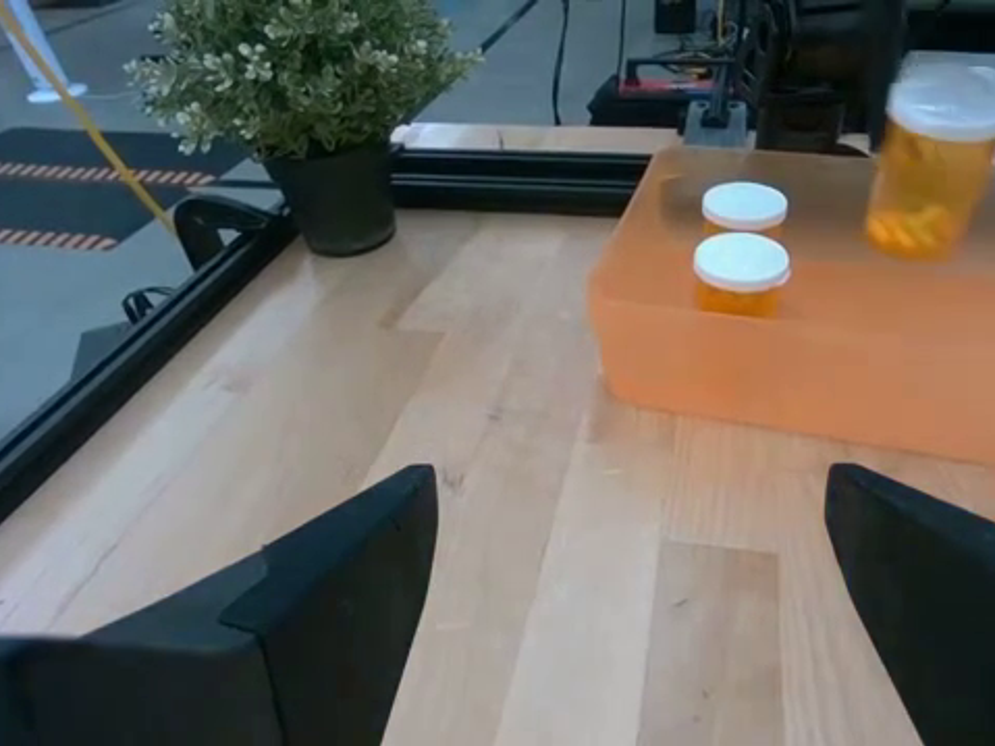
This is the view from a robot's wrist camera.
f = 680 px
> Aligning with the amber medicine bottle located at 935,171. Lateral correction? Vertical correction, in mm? Just the number. Positive means right and up.
[+129, +43]
> Report the depth value at the amber medicine bottle located at 935,171. I need it in mm. Just the number.
259
